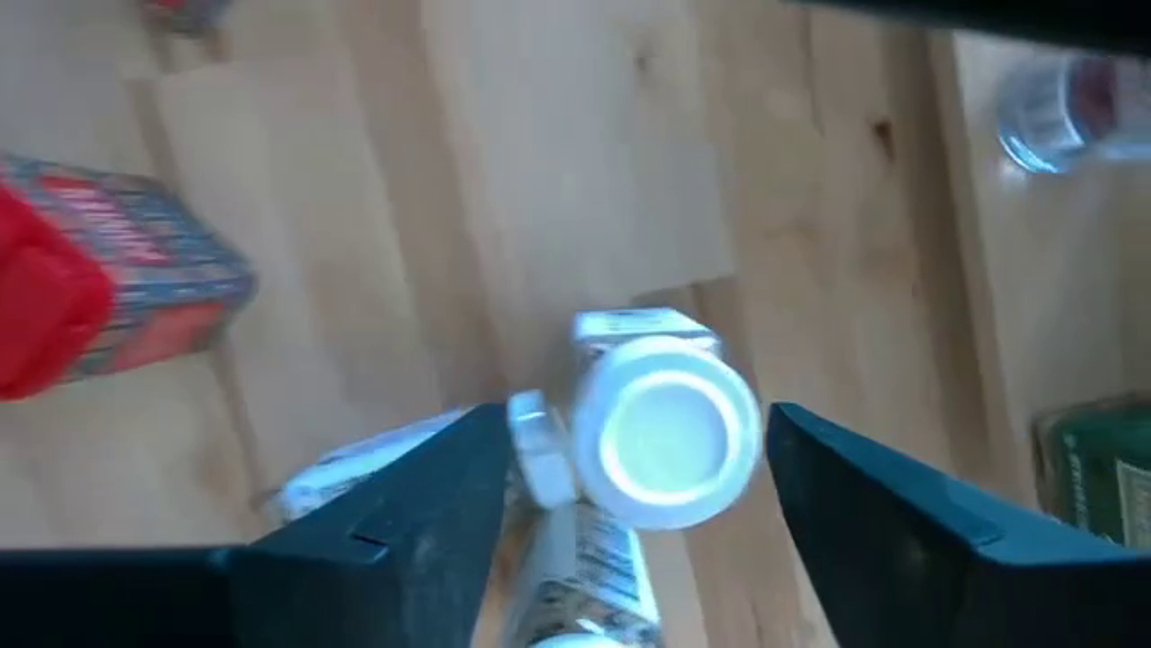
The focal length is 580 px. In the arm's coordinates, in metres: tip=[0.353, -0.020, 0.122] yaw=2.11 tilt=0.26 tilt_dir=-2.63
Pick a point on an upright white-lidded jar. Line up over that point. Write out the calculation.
Upright white-lidded jar: pixel (669, 429)
Where the gripper would land: (630, 401)
Offset right in the picture ≈ 0.010 m
Offset up in the picture ≈ -0.007 m
Picture right, in the arm's axes = (cos(yaw), sin(yaw)) = (cos(2.11), sin(2.11)) = (-0.513, 0.858)
Picture up, in the arm's axes = (-sin(yaw), cos(yaw)) = (-0.858, -0.513)
Move = offset right × picture right + offset up × picture up = 0.010 × (-0.513, 0.858) + (-0.007) × (-0.858, -0.513) = (0.001, 0.012) m
New position = tip + move = (0.353, -0.020) + (0.001, 0.012) = (0.354, -0.008) m
Length of the move = √(0.001² + 0.012²) = 0.012 m
Lined up before moving (within 0.02 m)? 0.012 < 0.02, so yes
